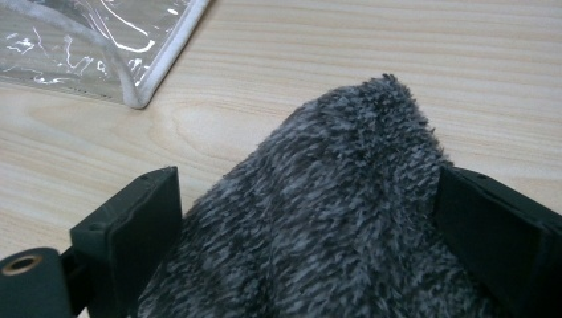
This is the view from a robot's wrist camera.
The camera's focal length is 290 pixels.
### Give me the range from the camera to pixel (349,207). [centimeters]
8.2

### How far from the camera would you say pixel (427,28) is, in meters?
0.170

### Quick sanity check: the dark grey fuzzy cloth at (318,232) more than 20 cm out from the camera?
no

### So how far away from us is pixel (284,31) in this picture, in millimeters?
182

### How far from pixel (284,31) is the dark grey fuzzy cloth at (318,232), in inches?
5.7

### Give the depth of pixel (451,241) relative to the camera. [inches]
3.3

